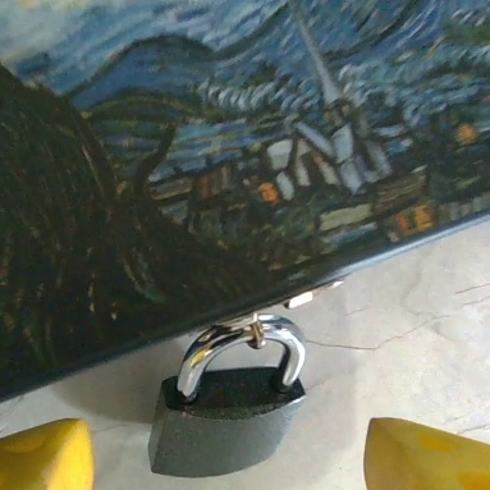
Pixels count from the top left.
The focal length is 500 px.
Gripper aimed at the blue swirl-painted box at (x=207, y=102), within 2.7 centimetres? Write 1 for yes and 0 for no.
0
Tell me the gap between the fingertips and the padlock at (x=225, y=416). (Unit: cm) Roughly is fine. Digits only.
1
